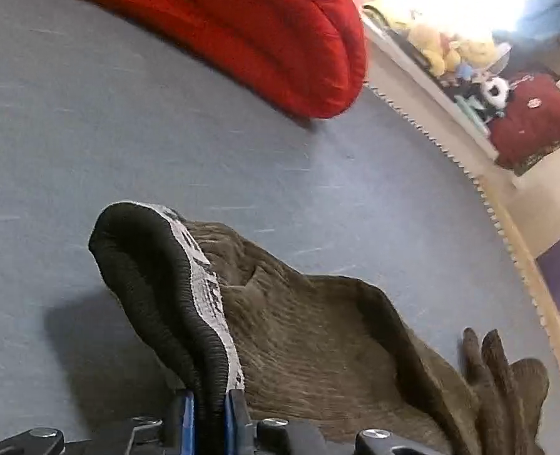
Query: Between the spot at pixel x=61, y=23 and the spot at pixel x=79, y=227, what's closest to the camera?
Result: The spot at pixel x=79, y=227.
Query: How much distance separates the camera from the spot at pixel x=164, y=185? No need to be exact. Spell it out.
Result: Sixteen inches.
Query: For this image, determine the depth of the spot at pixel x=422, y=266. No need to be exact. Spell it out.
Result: Twenty-eight inches.
